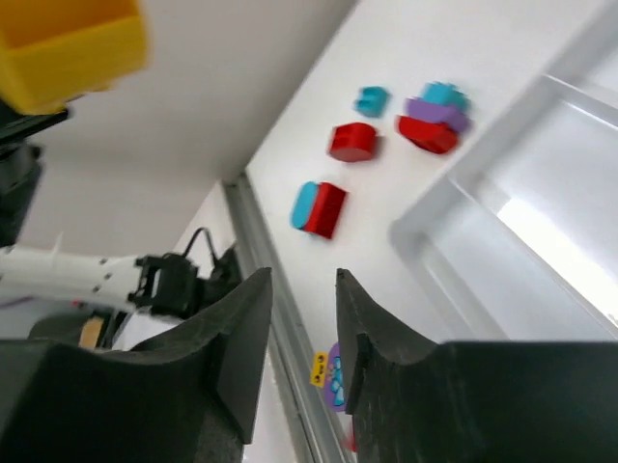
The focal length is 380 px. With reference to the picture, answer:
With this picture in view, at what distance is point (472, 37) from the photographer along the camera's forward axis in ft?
1.288

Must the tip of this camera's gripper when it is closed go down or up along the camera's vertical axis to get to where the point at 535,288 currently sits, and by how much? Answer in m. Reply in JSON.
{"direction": "down", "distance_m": 0.025}

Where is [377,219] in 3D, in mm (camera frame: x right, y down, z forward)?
(66, -10, 418)

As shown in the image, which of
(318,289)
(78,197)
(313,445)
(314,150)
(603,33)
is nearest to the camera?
(603,33)

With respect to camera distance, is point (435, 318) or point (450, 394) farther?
point (435, 318)

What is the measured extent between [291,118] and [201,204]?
29.0cm

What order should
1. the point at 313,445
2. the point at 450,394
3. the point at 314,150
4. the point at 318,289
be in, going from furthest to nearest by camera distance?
the point at 314,150 > the point at 318,289 > the point at 313,445 > the point at 450,394

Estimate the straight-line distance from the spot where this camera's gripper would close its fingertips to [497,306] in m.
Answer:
0.205

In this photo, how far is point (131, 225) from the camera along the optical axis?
30.89 inches

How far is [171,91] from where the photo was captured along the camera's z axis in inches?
25.44

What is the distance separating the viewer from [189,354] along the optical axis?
0.215 ft

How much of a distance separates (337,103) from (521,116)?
0.294 m

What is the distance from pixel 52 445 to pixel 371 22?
2.007ft

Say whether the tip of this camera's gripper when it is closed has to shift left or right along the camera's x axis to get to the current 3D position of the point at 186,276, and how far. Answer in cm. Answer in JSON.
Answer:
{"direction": "left", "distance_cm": 17.0}

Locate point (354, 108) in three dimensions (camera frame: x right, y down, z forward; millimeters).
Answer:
(47, -152, 478)

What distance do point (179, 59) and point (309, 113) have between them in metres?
0.236

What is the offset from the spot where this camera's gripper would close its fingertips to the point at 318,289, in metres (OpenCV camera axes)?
(0.007, 0.054, 0.308)

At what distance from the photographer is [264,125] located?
73.3 cm

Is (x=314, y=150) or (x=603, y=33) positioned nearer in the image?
(x=603, y=33)

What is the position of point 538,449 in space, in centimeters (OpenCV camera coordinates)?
(1.7, 1.7, 2.9)

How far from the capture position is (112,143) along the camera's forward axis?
66.9 centimetres

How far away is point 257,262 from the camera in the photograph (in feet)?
1.973

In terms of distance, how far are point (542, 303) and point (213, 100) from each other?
0.606 meters

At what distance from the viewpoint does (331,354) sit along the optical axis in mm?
365

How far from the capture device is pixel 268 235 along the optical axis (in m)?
0.592

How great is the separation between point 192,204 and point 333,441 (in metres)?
0.566

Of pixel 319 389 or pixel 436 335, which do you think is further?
pixel 319 389
